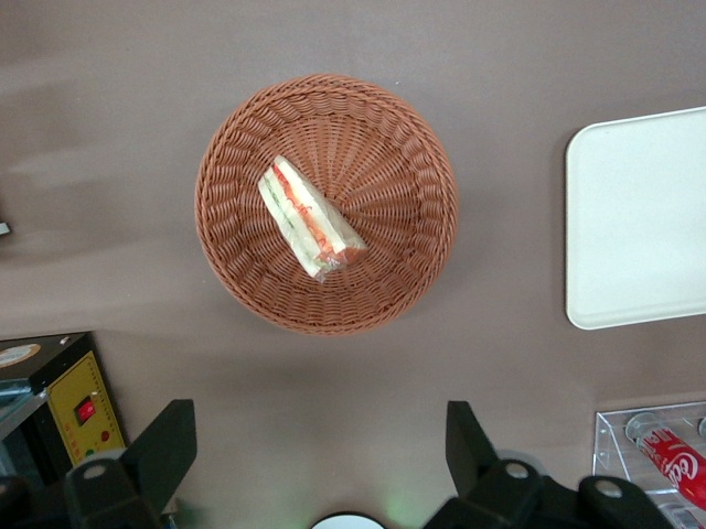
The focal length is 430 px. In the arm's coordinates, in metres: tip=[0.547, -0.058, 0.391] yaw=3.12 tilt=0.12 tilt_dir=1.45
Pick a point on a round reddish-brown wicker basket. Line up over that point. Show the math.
Round reddish-brown wicker basket: at (361, 143)
Where the gripper would land: (344, 248)
Gap right in the image ≈ 0.018 m
Gap up in the image ≈ 0.098 m
Image right, in the arm's axes = (cos(yaw), sin(yaw)) = (cos(3.12), sin(3.12)) = (-1.000, 0.022)
Image up, in the arm's axes = (-sin(yaw), cos(yaw)) = (-0.022, -1.000)
Move = gap right · image right + gap up · image up = 0.018 · (-1.000, 0.022) + 0.098 · (-0.022, -1.000) = (-0.020, -0.098) m
New position = tip + move = (0.547, -0.058) + (-0.020, -0.098) = (0.527, -0.156) m
Length of the move = √((-0.020)² + (-0.098)²) = 0.100 m
Lined up to begin with (within 0.02 m)? 0.100 ≥ 0.02, so no
